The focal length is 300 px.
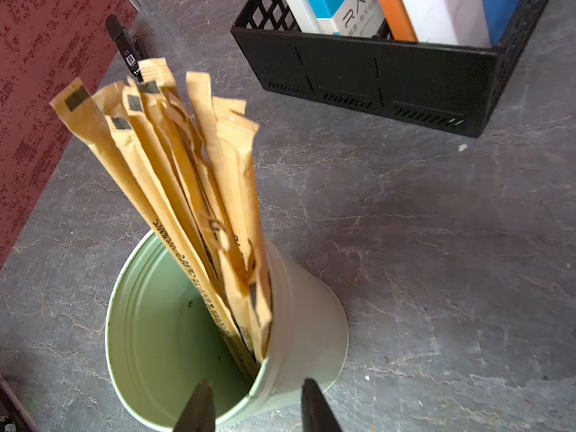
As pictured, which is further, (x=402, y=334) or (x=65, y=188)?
(x=65, y=188)

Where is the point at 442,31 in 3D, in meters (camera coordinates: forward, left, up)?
(0.227, -0.105, 0.119)

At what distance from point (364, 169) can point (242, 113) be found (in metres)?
0.235

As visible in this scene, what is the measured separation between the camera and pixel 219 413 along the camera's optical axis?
177 millimetres

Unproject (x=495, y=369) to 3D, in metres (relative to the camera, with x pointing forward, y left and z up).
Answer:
(0.222, -0.141, -0.099)

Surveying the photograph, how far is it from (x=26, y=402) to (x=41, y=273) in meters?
0.177

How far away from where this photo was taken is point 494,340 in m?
0.228

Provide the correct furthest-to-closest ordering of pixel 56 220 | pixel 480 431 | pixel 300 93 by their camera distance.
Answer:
pixel 56 220 → pixel 300 93 → pixel 480 431

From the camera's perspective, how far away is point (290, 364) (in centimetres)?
15.0

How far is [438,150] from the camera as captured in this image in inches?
11.58

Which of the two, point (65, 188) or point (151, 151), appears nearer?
point (151, 151)

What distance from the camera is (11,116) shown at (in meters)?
0.529

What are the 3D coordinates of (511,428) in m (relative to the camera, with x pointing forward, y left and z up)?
(0.208, -0.143, -0.129)

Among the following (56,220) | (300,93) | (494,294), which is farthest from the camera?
(56,220)

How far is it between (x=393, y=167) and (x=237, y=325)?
0.728 feet

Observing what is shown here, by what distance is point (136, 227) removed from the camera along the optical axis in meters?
0.410

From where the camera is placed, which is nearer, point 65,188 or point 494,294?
point 494,294

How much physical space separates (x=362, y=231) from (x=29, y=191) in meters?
0.662

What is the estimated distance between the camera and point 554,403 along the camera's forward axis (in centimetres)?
20.6

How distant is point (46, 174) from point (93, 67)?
23.9cm

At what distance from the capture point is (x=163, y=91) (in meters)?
0.109

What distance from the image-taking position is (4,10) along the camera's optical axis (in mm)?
498

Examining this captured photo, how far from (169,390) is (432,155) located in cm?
27.7
